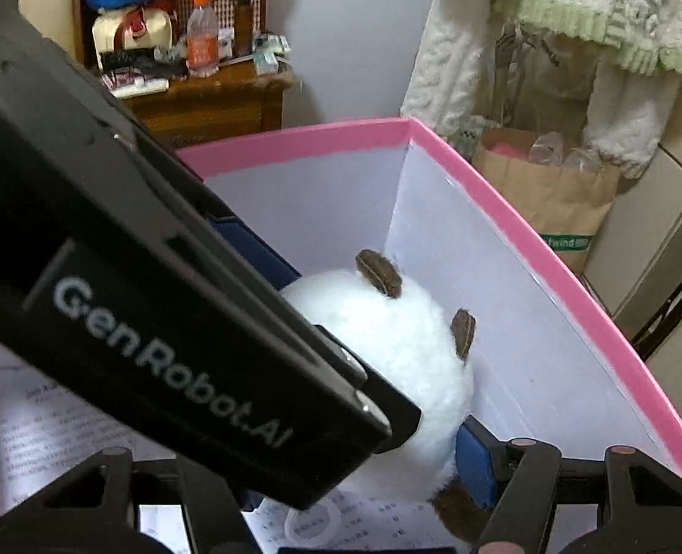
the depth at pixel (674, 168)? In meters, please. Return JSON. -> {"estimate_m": 0.790}
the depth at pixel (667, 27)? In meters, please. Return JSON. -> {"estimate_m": 0.561}
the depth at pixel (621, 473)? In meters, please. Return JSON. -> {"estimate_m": 0.070}
